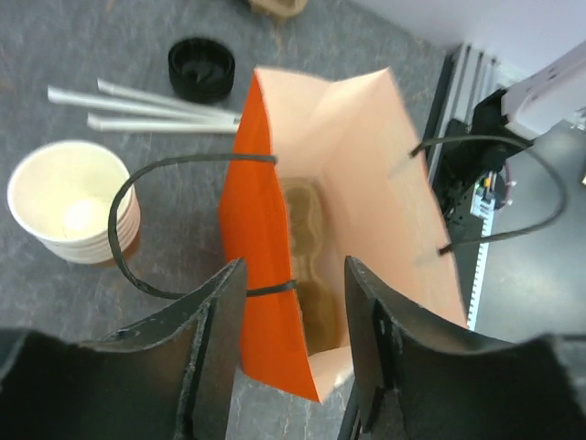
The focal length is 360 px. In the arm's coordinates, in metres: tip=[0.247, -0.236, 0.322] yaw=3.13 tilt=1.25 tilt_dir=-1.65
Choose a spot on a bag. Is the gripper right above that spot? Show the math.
Bag: pixel (341, 137)
Going straight down, the gripper lands at: (259, 304)
Gap right in the picture ≈ 0.074 m
Gap up in the picture ≈ 0.163 m
Picture right, in the arm's axes = (cos(yaw), sin(yaw)) = (cos(3.13), sin(3.13)) = (-1.000, 0.012)
Picture up, in the arm's axes = (-sin(yaw), cos(yaw)) = (-0.012, -1.000)
Move = gap right * picture right + gap up * picture up = 0.074 * (-1.000, 0.012) + 0.163 * (-0.012, -1.000) = (-0.076, -0.162) m
Goal = tip + move = (0.247, -0.236) + (-0.076, -0.162) = (0.171, -0.398) m
Distance to move = sqrt((-0.076)^2 + (-0.162)^2) = 0.179 m
Lined up (within 0.02 m)? 0.179 >= 0.02, so no
